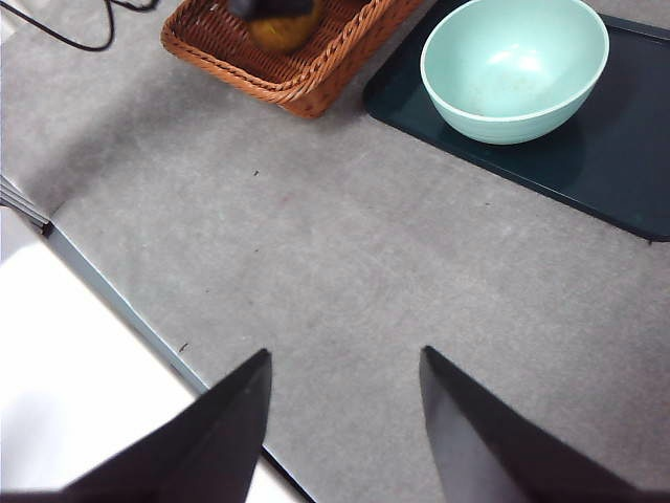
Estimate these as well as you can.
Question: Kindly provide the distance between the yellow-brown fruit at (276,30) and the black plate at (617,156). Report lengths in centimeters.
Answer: roughly 29.4 centimeters

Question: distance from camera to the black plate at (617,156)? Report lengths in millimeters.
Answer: roughly 325 millimeters

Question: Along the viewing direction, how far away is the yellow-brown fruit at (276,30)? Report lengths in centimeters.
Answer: roughly 42.0 centimeters

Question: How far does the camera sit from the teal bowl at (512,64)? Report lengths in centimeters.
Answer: roughly 37.8 centimeters

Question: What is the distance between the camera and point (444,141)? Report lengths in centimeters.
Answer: roughly 37.0 centimeters

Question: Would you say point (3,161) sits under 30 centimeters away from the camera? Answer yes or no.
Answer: no

